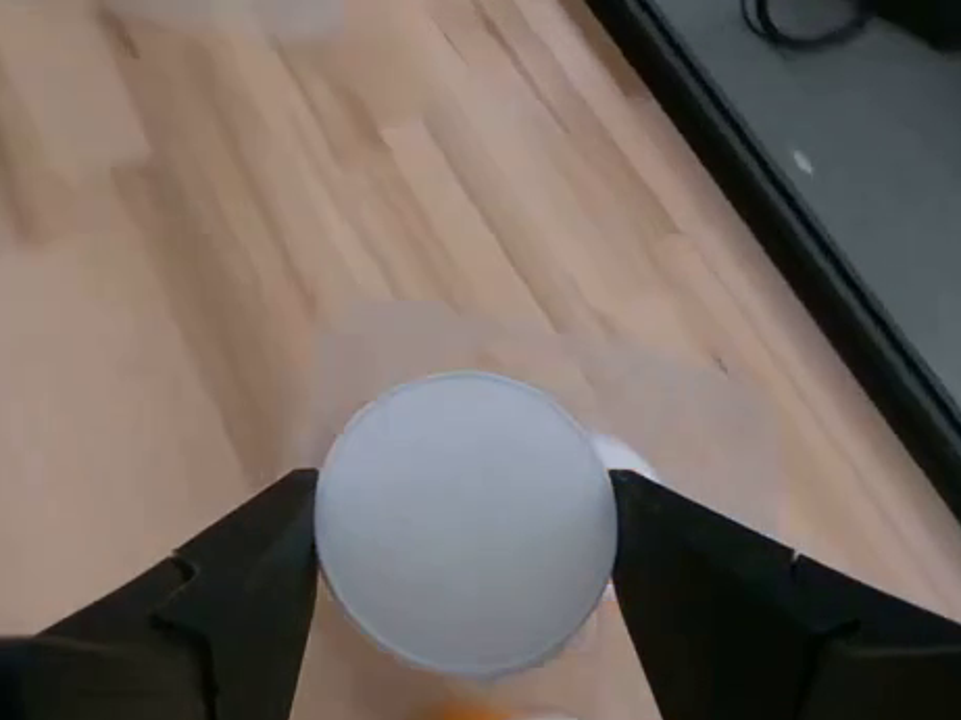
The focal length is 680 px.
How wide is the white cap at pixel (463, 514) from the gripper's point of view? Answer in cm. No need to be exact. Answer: About 4 cm, judging by the image.
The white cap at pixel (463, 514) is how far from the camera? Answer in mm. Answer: It's 97 mm away.
